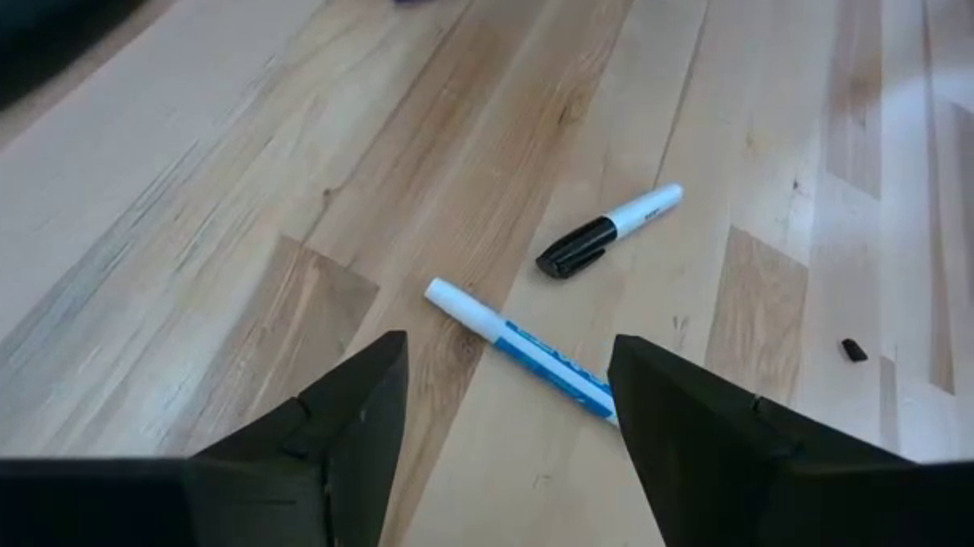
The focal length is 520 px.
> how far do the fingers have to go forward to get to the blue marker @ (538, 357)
66 mm
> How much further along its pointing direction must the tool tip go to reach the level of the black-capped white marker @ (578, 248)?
101 mm
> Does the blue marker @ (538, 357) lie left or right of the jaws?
right
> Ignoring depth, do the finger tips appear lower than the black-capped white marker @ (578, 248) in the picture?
yes
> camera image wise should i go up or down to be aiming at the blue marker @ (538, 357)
down
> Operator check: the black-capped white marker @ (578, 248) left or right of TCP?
right
